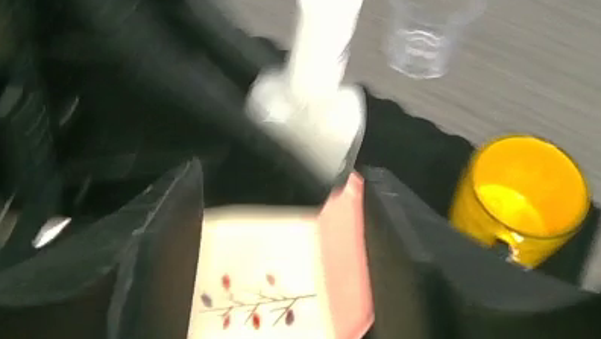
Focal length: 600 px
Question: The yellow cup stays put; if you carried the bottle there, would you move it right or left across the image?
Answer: Right

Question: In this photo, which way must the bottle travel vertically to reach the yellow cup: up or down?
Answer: Down

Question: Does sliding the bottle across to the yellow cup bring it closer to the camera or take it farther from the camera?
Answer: Farther

